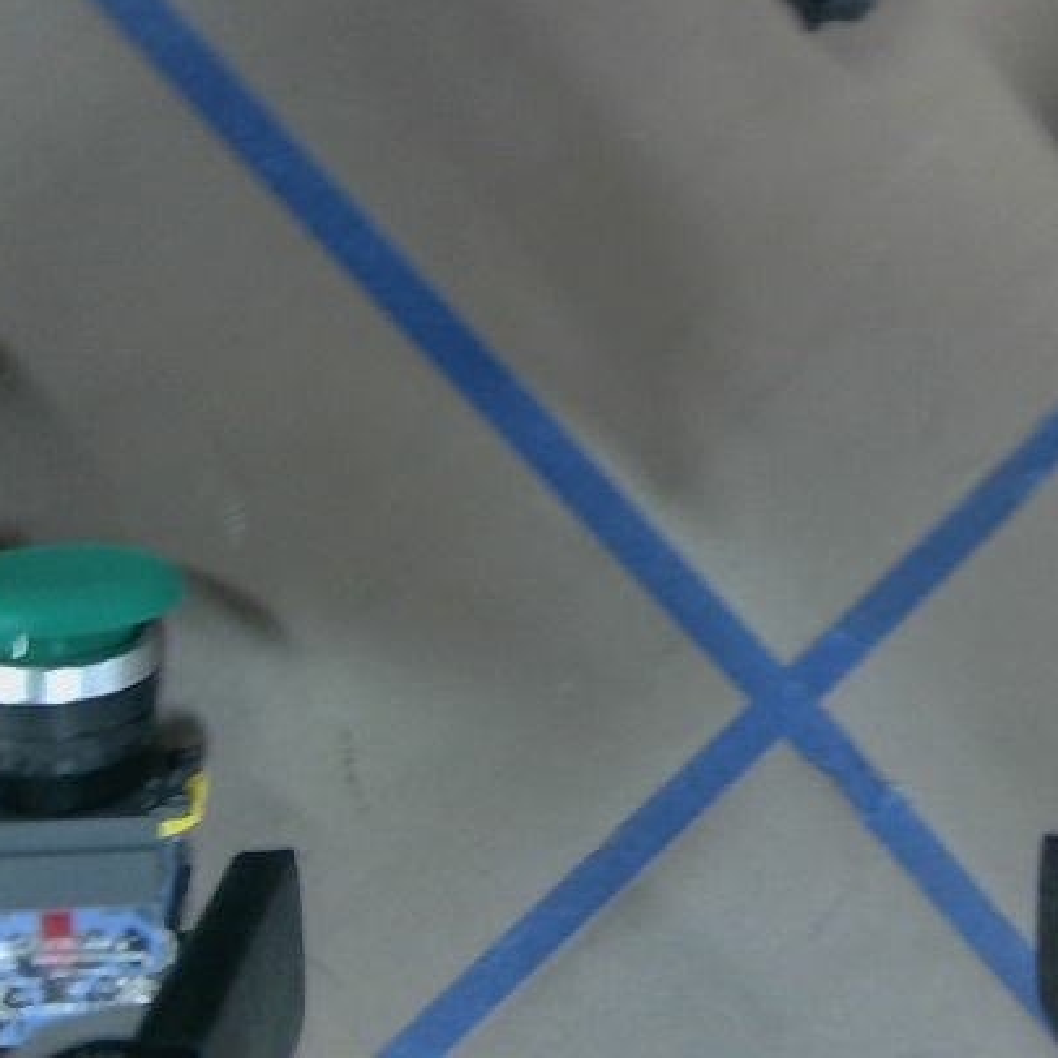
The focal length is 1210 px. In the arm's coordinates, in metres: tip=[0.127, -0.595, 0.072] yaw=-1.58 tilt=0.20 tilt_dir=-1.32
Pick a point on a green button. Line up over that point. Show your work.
Green button: pixel (45, 603)
Spot straight below the gripper: (557, 709)
Error right in the picture ≈ -0.086 m
Error up in the picture ≈ 0.031 m
Picture right, in the arm's axes = (cos(yaw), sin(yaw)) = (cos(-1.58), sin(-1.58)) = (-0.009, -1.000)
Picture up, in the arm's axes = (-sin(yaw), cos(yaw)) = (1.000, -0.009)
Move = error right × picture right + error up × picture up = -0.086 × (-0.009, -1.000) + 0.031 × (1.000, -0.009) = (0.032, 0.086) m
New position = tip + move = (0.127, -0.595) + (0.032, 0.086) = (0.159, -0.509) m
Length of the move = √(0.032² + 0.086²) = 0.092 m
Lined up before moving (within 0.02 m)? 0.092 ≥ 0.02, so no
